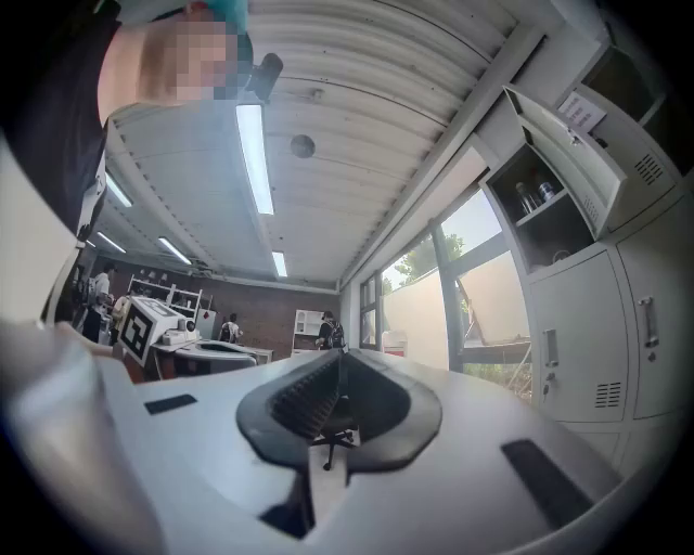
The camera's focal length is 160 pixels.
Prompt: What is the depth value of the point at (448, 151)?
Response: 1.09 m

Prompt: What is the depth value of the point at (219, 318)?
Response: 3.27 m

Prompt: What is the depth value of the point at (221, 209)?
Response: 2.08 m

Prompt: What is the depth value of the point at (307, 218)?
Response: 2.34 m

